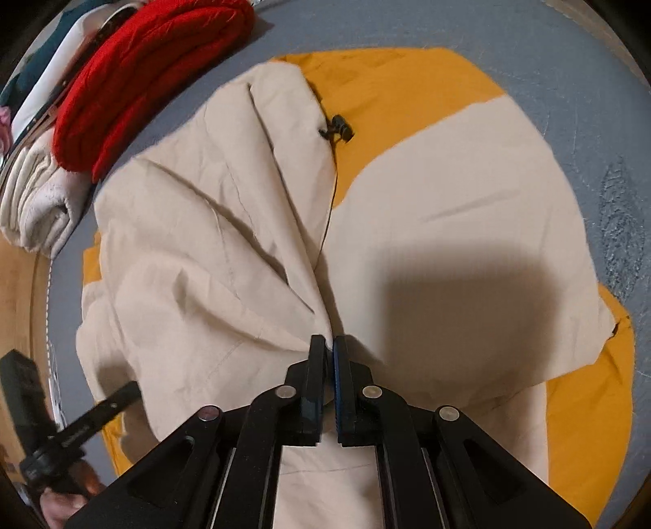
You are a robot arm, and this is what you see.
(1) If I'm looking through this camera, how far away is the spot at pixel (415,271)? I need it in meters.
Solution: 0.12 meters.
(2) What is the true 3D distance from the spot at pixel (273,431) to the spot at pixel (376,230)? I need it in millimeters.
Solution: 112 millimeters.
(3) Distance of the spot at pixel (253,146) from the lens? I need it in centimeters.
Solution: 16 centimeters.
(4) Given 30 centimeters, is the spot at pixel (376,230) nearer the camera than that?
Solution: Yes.
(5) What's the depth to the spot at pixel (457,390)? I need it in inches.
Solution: 4 inches.
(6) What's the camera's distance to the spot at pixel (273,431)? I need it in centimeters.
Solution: 6 centimeters.
